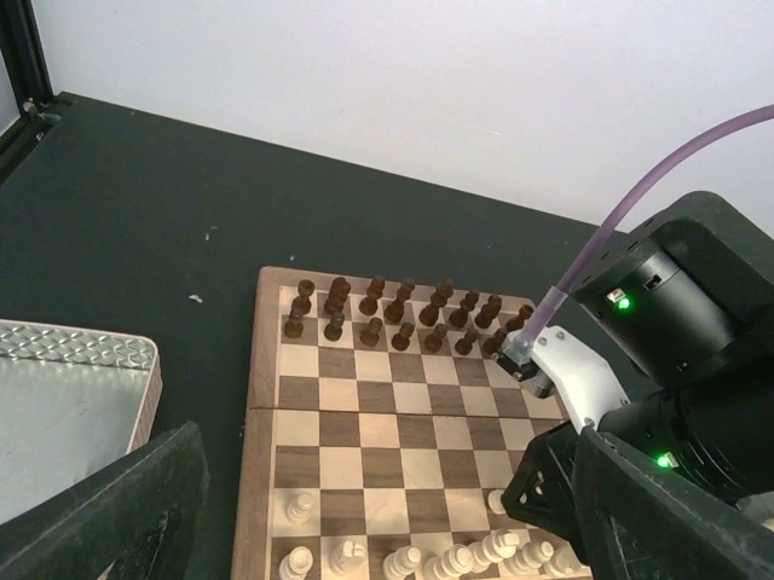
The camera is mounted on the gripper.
Question: How far forward must the end effector still travel before its fingertips come level with the dark chessmen seen at (399, 314)? Measure in centimeters.
Answer: 30.9 cm.

Question: Should the jaws be shifted right to match up with the silver metal tray seen at (73, 387)? (yes/no)
Answer: No.

Question: The gripper needs to line up with the dark chessmen seen at (399, 314); what side-to-side move does that take? Measure in centimeters.
Answer: 0.5 cm to the right.

Question: What left-right shift would put the TCP in line with the board seen at (399, 423)? Measure in centimeters.
Answer: 0.5 cm to the right.

